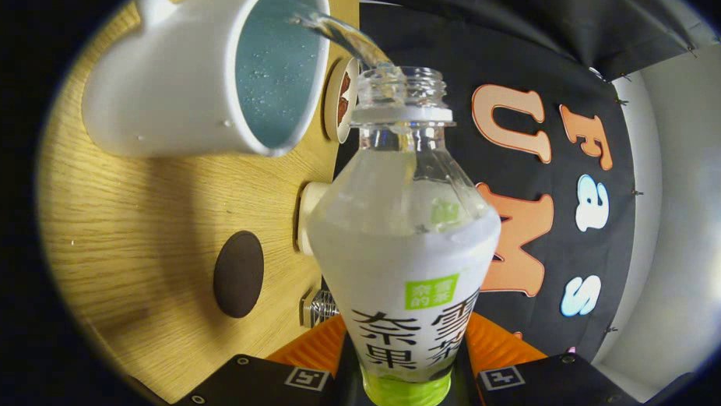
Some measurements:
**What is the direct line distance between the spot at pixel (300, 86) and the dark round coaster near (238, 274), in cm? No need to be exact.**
22

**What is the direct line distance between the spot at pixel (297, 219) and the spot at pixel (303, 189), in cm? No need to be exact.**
5

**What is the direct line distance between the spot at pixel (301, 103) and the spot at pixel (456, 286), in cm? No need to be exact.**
10

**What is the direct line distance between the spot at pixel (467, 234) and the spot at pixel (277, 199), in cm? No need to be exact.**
30

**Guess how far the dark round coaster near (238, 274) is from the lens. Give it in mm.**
237

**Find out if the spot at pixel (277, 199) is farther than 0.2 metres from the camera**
Yes

